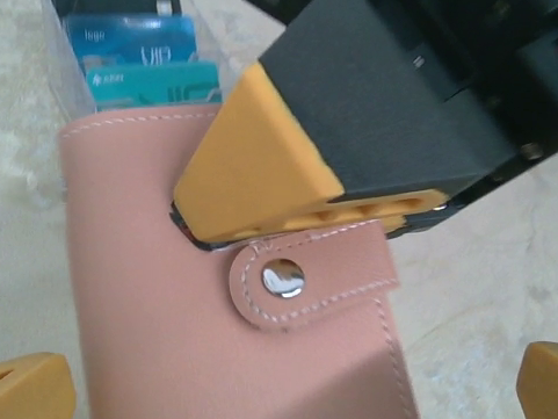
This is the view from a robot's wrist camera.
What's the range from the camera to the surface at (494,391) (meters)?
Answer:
~0.279 m
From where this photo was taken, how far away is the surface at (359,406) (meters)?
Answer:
~0.101 m
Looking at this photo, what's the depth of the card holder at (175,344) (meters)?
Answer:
~0.099 m
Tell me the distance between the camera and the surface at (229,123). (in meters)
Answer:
~0.101 m
